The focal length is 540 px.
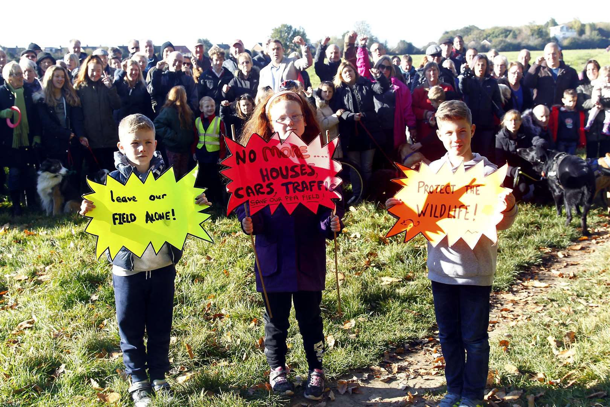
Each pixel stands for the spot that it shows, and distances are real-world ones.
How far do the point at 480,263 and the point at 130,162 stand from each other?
91.7 inches

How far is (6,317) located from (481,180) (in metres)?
4.35

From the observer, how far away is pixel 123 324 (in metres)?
3.55

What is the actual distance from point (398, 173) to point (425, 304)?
2993 mm

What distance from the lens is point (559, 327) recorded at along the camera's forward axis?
463 centimetres

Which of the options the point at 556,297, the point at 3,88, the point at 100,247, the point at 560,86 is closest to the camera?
the point at 100,247

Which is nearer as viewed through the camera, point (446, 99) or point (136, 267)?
point (136, 267)

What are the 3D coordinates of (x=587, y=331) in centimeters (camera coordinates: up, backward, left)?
(-107, -448, -236)

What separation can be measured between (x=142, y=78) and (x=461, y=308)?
6.71 m

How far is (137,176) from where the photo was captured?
11.3 ft

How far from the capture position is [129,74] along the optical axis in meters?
8.27

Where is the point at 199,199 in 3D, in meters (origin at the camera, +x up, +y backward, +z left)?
(0.03, -3.46, 0.68)

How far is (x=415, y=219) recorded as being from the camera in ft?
11.1

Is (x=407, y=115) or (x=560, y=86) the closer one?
(x=407, y=115)

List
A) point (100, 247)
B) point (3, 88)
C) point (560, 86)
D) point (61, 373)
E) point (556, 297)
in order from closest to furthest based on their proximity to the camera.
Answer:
1. point (100, 247)
2. point (61, 373)
3. point (556, 297)
4. point (3, 88)
5. point (560, 86)

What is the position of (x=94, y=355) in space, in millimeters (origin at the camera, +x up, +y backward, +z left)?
(-1229, -4332, 1697)

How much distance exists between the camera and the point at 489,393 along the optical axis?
148 inches

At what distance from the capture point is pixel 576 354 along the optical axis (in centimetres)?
410

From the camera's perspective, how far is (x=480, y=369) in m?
3.37

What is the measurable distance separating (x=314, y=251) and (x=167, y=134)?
4.84 metres

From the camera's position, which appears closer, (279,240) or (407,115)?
(279,240)

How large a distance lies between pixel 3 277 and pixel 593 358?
19.0ft

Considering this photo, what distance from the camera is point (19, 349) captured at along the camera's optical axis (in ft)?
14.6
